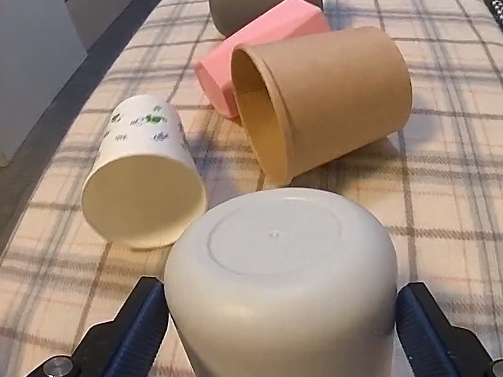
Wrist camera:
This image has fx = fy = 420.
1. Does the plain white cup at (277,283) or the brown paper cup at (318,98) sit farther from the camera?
brown paper cup
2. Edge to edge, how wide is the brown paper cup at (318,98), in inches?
2.7
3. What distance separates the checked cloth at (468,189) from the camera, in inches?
9.5
